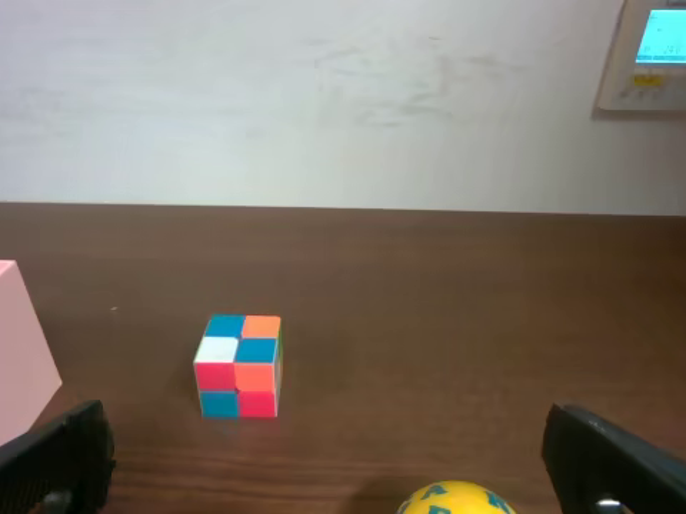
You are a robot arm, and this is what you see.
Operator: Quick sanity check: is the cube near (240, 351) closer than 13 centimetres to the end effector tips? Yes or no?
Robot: no
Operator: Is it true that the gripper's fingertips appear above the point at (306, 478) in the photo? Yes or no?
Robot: yes
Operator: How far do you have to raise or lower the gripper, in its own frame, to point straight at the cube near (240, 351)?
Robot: down: 10.7 centimetres
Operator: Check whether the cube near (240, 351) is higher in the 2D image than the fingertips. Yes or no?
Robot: yes
